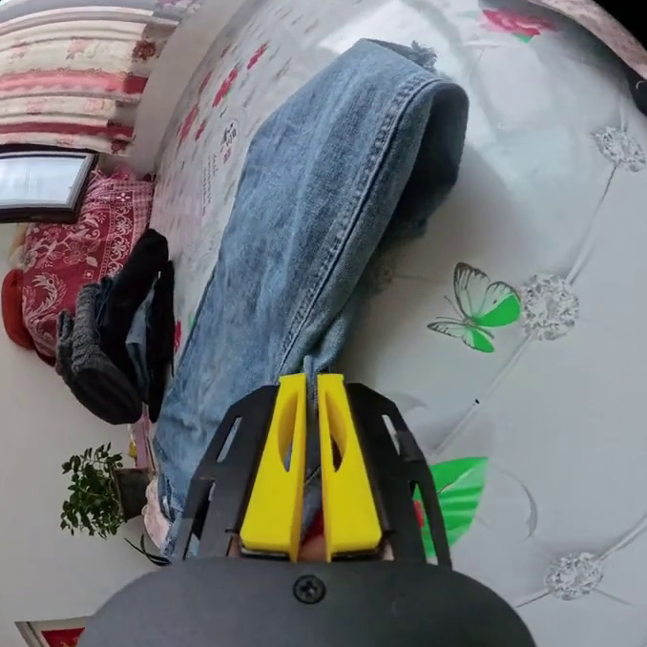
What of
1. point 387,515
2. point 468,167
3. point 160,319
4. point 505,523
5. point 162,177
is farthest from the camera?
point 162,177

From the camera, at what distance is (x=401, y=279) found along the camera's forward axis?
0.19m

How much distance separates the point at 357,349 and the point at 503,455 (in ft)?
0.41

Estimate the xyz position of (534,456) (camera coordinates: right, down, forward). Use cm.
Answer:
(11.5, 6.2, 10.5)

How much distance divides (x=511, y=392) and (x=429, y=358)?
54 millimetres

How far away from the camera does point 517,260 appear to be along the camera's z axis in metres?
0.13

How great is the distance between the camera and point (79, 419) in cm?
112.4

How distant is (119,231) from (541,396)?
1.69 metres

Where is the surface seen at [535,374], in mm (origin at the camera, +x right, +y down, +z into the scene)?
(113, 20, 115)

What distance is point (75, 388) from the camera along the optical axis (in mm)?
489

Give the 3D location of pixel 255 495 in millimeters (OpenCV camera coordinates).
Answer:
(-18, 46, 61)

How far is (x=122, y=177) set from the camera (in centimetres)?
124.8

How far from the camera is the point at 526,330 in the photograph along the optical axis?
4.83 inches

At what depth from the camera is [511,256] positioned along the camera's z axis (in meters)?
0.13

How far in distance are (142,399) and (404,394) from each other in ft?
2.79

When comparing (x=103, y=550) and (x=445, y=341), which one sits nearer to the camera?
(x=445, y=341)

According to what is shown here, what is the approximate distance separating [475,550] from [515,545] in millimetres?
26

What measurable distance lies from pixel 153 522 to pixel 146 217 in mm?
1499

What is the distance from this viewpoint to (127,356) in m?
0.58

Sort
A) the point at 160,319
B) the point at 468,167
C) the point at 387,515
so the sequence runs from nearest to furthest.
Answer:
1. the point at 387,515
2. the point at 468,167
3. the point at 160,319

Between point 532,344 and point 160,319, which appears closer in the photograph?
point 532,344

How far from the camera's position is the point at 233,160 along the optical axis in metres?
0.46

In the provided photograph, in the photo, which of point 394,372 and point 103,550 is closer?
point 394,372
